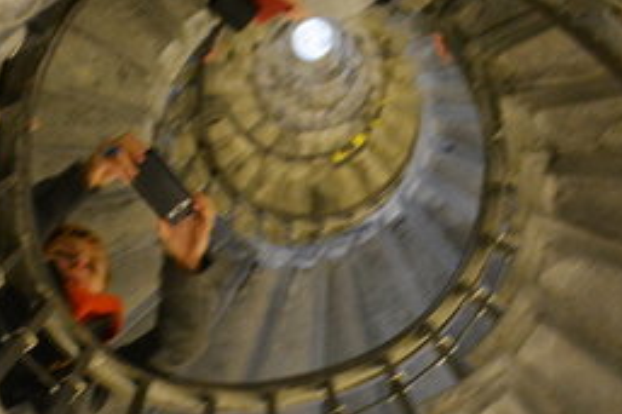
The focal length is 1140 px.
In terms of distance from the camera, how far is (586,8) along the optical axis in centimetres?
318

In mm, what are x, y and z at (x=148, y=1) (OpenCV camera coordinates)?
(-769, -974, 5496)

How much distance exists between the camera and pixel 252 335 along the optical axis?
6.34m

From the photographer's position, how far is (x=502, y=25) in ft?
14.1

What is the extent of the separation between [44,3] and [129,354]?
9.87ft

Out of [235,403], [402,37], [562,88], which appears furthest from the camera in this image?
[402,37]

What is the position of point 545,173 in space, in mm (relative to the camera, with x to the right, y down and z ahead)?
(903, -129, 4399)

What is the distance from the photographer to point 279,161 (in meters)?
7.25

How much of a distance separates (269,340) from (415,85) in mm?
1866

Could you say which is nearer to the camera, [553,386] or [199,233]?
[553,386]

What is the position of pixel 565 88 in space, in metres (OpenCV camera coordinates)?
(0.89, -0.41, 4.03)

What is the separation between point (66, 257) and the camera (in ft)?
15.6

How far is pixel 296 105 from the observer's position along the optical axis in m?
7.24

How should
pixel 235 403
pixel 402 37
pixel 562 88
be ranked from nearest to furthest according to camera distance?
1. pixel 562 88
2. pixel 235 403
3. pixel 402 37

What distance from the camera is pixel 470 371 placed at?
4560 mm

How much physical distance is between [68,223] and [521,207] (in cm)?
230

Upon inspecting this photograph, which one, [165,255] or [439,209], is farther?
[439,209]

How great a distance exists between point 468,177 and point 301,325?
4.22 ft

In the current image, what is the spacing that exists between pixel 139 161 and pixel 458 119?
8.26 ft

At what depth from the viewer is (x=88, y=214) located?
20.0 feet

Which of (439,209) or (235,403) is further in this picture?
(439,209)

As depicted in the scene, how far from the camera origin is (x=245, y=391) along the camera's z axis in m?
4.71

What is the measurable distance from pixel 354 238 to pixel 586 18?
3.90 meters
